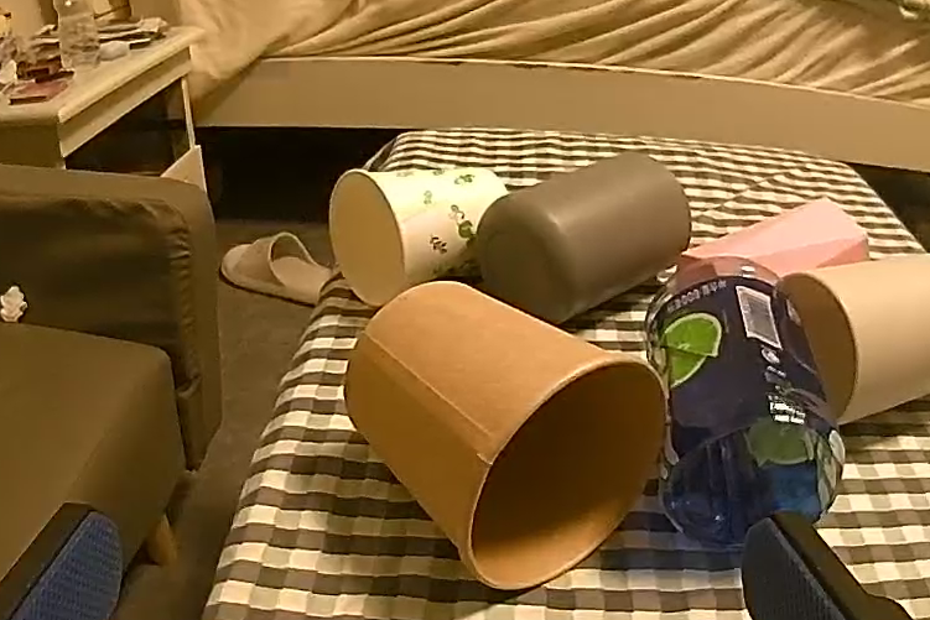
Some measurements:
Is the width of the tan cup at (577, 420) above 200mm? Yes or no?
no
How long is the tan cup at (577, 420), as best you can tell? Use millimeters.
About 115mm.
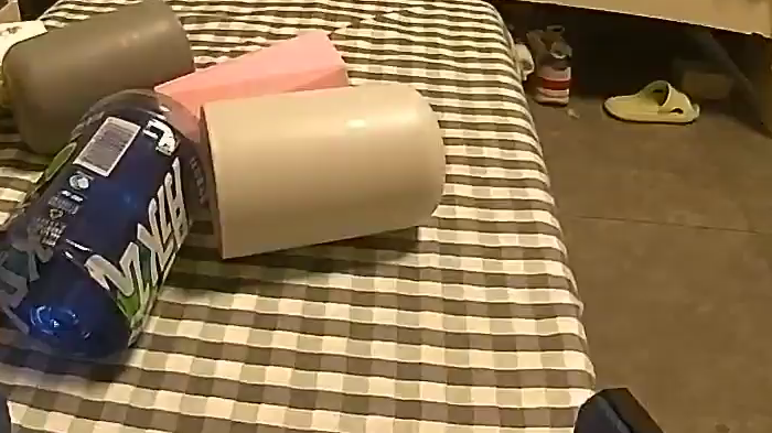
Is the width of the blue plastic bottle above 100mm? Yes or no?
no
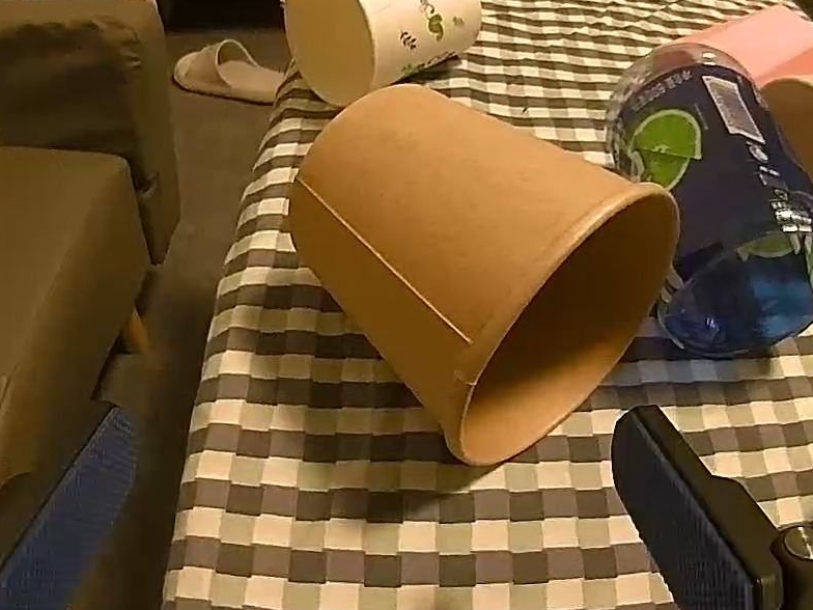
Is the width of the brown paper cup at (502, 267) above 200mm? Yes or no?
no
